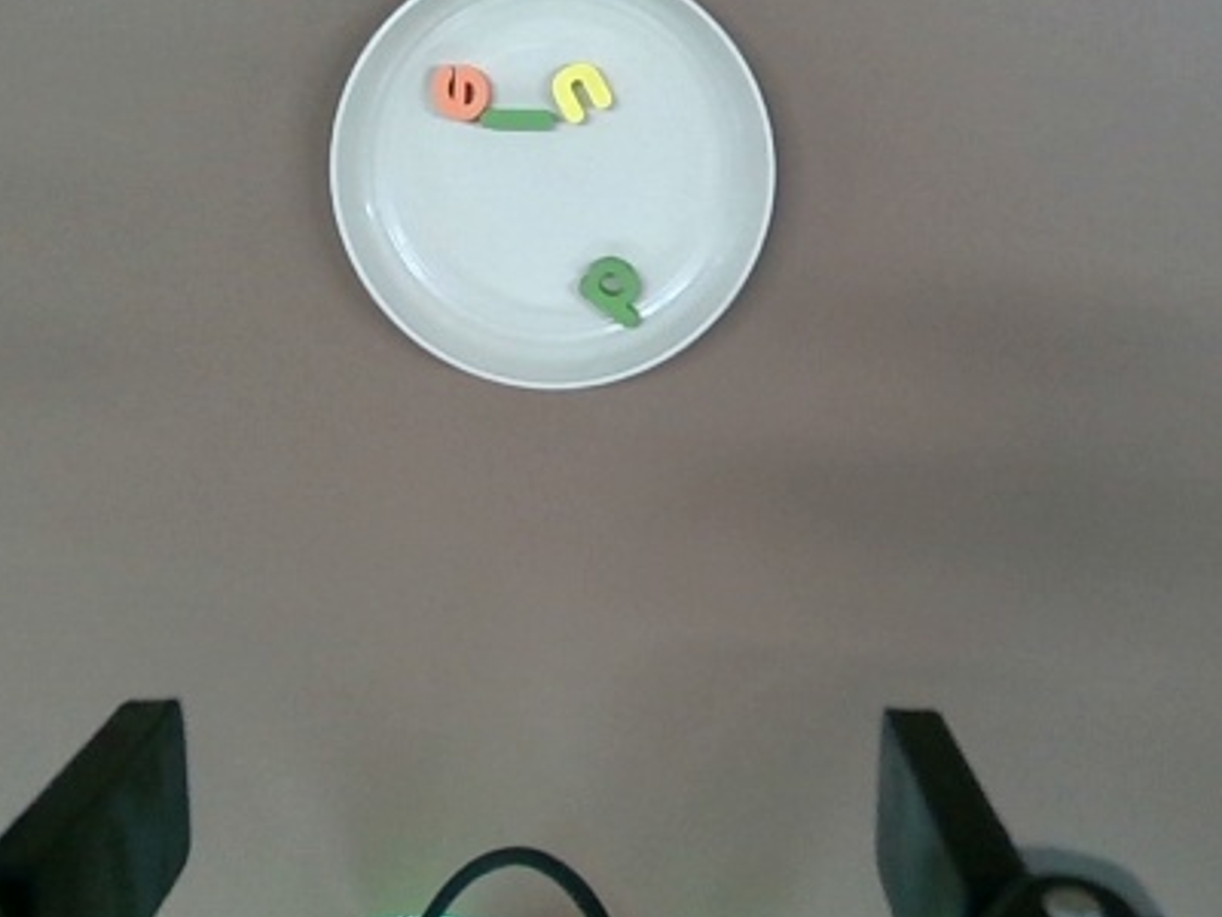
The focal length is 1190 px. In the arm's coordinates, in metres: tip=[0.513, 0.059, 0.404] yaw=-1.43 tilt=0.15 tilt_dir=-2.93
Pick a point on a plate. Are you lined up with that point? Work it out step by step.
Plate: at (557, 255)
Where the gripper would land: (579, 208)
Error right in the picture ≈ -0.011 m
Error up in the picture ≈ -0.022 m
Picture right, in the arm's axes = (cos(yaw), sin(yaw)) = (cos(-1.43), sin(-1.43)) = (0.140, -0.990)
Picture up, in the arm's axes = (-sin(yaw), cos(yaw)) = (0.990, 0.140)
Move = error right × picture right + error up × picture up = -0.011 × (0.140, -0.990) + (-0.022) × (0.990, 0.140) = (-0.023, 0.008) m
Target = tip + move = (0.513, 0.059) + (-0.023, 0.008) = (0.490, 0.067) m
Distance to move = √((-0.023)² + 0.008²) = 0.024 m
Lined up (within 0.02 m)? 0.024 ≥ 0.02, so no
